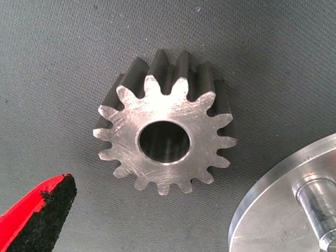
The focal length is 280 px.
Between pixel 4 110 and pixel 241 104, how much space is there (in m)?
0.090

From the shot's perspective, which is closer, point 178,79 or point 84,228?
point 178,79

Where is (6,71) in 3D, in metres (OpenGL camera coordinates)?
(-0.057, 0.019, -0.100)

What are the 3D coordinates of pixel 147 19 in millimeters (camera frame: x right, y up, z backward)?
(-7, 34, -86)

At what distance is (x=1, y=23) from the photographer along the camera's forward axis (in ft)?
0.299

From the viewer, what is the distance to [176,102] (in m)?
0.073

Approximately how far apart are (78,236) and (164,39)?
111 mm

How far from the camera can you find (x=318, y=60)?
0.288ft

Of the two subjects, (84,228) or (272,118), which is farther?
(84,228)

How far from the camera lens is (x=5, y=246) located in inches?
2.55

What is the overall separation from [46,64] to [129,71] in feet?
0.113

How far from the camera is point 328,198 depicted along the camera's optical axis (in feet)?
0.313

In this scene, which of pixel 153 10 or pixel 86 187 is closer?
pixel 153 10

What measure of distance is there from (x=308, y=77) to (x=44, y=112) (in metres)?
0.097

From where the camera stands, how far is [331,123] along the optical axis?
99 millimetres

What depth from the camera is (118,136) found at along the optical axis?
80mm

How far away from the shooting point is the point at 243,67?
91mm
